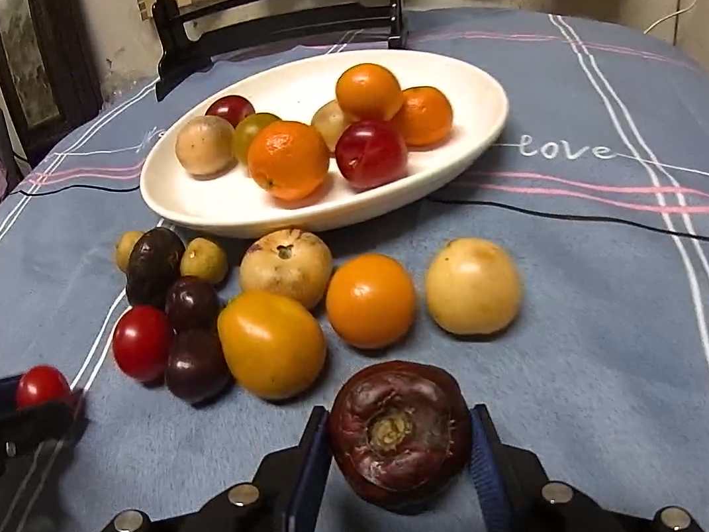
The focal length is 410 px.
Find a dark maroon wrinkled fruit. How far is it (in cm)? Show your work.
Location: (398, 426)
Edge pixels: (386, 361), (415, 505)
Apparent span = √((415 − 386)² + (505 − 361)²) = 147 px
Actual span ≈ 4.2 cm
Depth = focal length × actual span ÷ apparent span = 410 × 4.2 ÷ 147 = 11.7 cm
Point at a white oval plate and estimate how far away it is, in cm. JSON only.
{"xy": [229, 205], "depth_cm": 23.0}
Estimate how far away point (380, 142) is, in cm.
19.5
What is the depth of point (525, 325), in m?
0.162
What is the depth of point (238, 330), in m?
0.135
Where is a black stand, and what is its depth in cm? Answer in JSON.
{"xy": [185, 56], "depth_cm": 46.3}
